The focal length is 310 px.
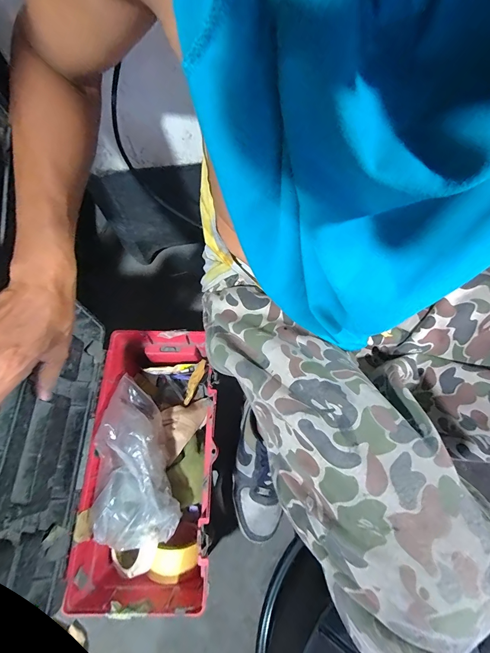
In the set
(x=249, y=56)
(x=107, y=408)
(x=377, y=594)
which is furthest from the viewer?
(x=107, y=408)

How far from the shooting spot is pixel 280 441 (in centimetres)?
29.5

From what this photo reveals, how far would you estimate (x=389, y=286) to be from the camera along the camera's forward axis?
0.196 m

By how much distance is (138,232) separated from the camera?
2.254ft

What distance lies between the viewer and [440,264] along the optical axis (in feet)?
0.577

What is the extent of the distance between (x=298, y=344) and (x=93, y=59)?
0.969 feet

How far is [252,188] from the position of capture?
0.189m

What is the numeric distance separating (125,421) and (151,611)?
10.41 inches

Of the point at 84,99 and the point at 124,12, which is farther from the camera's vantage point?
the point at 84,99

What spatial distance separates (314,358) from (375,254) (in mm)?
132

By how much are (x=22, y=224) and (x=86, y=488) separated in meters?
0.402

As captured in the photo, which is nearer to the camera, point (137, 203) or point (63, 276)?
point (63, 276)

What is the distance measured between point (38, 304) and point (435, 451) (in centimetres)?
37.4

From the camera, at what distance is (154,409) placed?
0.588 metres

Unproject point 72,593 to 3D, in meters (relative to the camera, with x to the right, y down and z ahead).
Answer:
(-0.249, 0.386, 0.444)

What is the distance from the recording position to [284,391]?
0.928 feet

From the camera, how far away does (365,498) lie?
8.78 inches

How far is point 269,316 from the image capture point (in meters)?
0.351

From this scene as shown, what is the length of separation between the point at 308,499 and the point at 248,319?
7.40 inches

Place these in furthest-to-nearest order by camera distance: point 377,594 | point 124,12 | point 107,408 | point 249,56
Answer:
point 107,408 → point 377,594 → point 124,12 → point 249,56

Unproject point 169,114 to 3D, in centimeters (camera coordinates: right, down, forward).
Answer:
(-11.0, -30.7, 44.3)

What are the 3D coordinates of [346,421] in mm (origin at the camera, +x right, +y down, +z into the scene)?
(84, 78, 253)

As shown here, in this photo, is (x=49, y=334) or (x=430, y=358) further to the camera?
(x=430, y=358)
